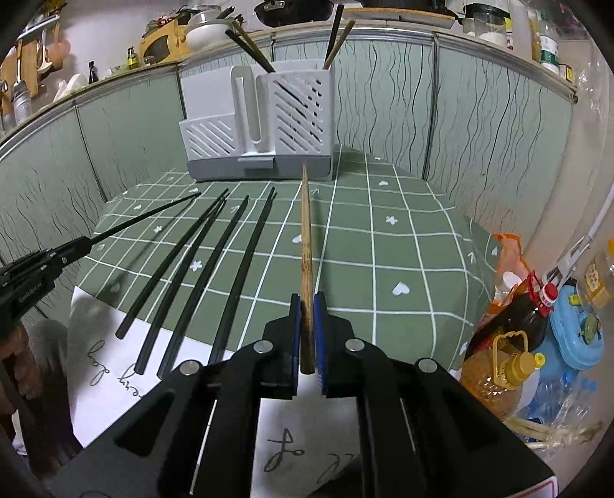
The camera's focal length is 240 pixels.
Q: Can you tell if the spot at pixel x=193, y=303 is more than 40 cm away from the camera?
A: Nope
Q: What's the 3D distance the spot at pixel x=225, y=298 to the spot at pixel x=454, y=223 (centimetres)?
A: 25.6
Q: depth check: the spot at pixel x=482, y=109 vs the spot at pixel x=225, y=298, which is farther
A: spot at pixel x=482, y=109
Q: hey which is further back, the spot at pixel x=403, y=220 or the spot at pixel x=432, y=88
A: spot at pixel x=432, y=88
